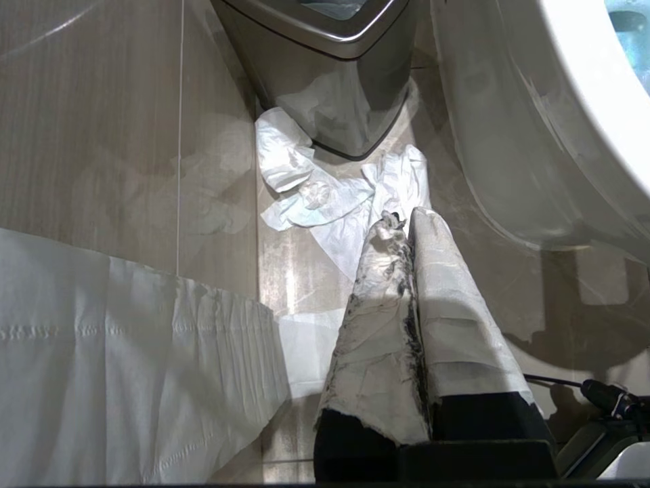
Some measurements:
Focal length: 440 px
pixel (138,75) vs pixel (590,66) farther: pixel (138,75)
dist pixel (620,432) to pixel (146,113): 0.53m
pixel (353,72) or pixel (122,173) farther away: pixel (353,72)
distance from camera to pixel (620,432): 0.39m
